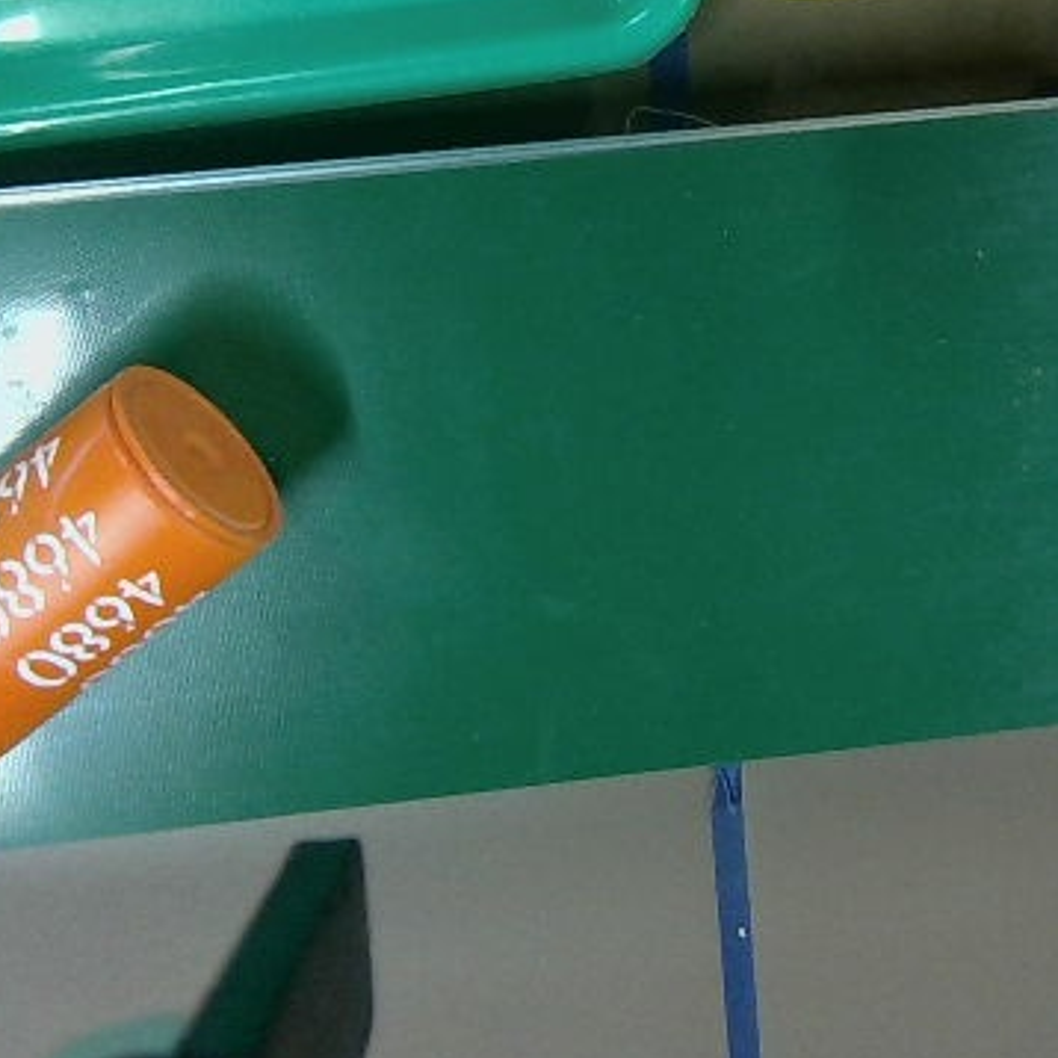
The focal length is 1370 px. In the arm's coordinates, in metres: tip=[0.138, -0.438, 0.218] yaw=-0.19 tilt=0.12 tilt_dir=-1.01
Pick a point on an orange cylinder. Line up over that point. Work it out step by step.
Orange cylinder: at (140, 500)
Where the gripper would land: (669, 487)
Gap right in the picture ≈ -0.103 m
Gap up in the picture ≈ 0.014 m
Picture right, in the arm's axes = (cos(yaw), sin(yaw)) = (cos(-0.19), sin(-0.19)) = (0.982, -0.189)
Picture up, in the arm's axes = (-sin(yaw), cos(yaw)) = (0.189, 0.982)
Move = gap right × picture right + gap up × picture up = -0.103 × (0.982, -0.189) + 0.014 × (0.189, 0.982) = (-0.098, 0.033) m
Target = tip + move = (0.138, -0.438) + (-0.098, 0.033) = (0.040, -0.405) m
Length of the move = √((-0.098)² + 0.033²) = 0.103 m
Lined up to begin with (within 0.02 m)? 0.103 ≥ 0.02, so no
